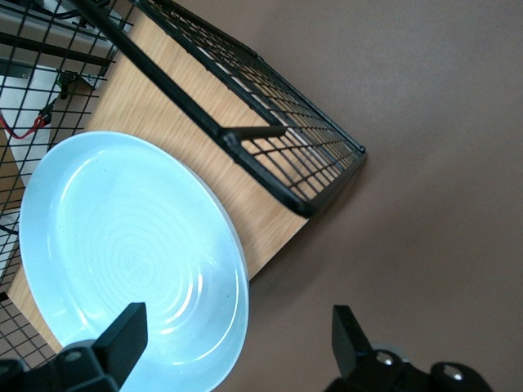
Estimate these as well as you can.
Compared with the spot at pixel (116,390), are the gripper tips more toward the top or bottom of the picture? The gripper tips are closer to the top edge than the spot at pixel (116,390).
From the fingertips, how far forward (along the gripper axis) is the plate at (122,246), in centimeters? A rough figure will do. The plate at (122,246) is 6 cm ahead.
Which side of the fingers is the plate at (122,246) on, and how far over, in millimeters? That's 88 mm left.
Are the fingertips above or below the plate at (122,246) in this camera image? The fingertips appear below the plate at (122,246) in the camera image.
